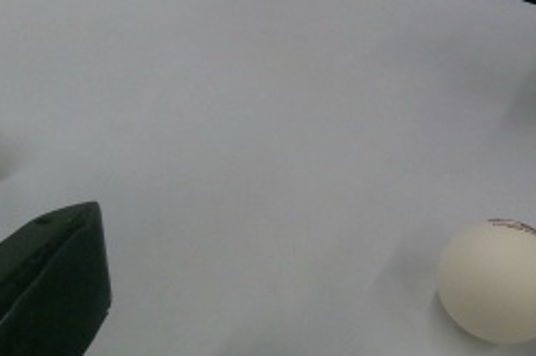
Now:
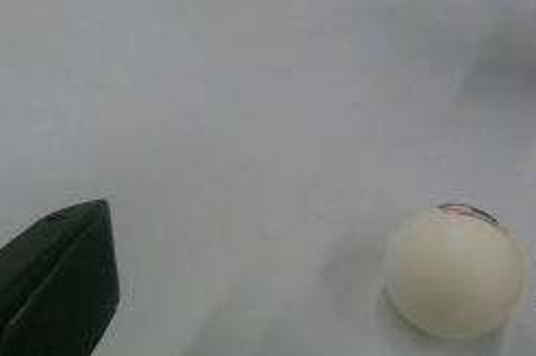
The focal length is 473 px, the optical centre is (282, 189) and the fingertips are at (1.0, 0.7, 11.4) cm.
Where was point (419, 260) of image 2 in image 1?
[471, 268]
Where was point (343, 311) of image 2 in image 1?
[397, 317]
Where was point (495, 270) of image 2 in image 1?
out of view
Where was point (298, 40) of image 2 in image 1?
[349, 71]
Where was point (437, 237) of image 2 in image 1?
[486, 248]
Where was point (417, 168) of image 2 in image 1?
[463, 190]
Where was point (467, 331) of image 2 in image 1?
[515, 336]
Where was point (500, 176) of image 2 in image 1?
out of view
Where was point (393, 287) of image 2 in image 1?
[445, 296]
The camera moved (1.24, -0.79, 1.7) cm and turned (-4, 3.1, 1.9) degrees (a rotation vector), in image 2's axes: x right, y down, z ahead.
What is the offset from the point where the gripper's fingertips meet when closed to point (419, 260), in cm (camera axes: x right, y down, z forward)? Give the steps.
In image 1: (471, 268)
Lens distortion: small
Corrected for the turn = (471, 268) rotated by (4, -3.1, -1.9) degrees = (442, 227)
Disparity in y = 227 − 260 = -33 px
Pixels from centre = 227 − 189 = 38 px
Depth = (focal length × move down − pixels from centre × move ahead) ÷ disparity = (473 × (-0.79) − 38 × 1.7) ÷ (-33) = (-373.67 − 64.6) ÷ (-33) = -438.27 ÷ (-33) = 13.3 cm
Right of the camera = (x − centre x) × depth ÷ focal length = (419 − 282) × 13.3 ÷ 473 = 3.9 cm
Down from the camera = (y − centre y) × depth ÷ focal length = (260 − 189) × 13.3 ÷ 473 = 2.0 cm
Offset = (right, down, depth) − fingertips = (3.9, 2.0, 13.3) − (1.0, 0.7, 11.4) = (2.9, 1.3, 1.9) cm
Between the fingers? maybe
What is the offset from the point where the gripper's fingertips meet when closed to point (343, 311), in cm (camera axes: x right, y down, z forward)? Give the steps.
In image 1: (397, 317)
Lens distortion: small
Corrected for the turn = (397, 317) rotated by (4, -3.1, -1.9) degrees = (372, 278)
Disparity in y = 278 − 311 = -33 px
Pixels from centre = 278 − 189 = 89 px
Depth = (focal length × move down − pixels from centre × move ahead) ÷ disparity = (473 × (-0.79) − 89 × 1.7) ÷ (-33) = (-373.67 − 151.3) ÷ (-33) = -524.97 ÷ (-33) = 15.9 cm
Right of the camera = (x − centre x) × depth ÷ focal length = (343 − 282) × 15.9 ÷ 473 = 2.1 cm
Down from the camera = (y − centre y) × depth ÷ focal length = (311 − 189) × 15.9 ÷ 473 = 4.1 cm
Offset = (right, down, depth) − fingertips = (2.1, 4.1, 15.9) − (1.0, 0.7, 11.4) = (1.1, 3.4, 4.5) cm
Between the fingers? no
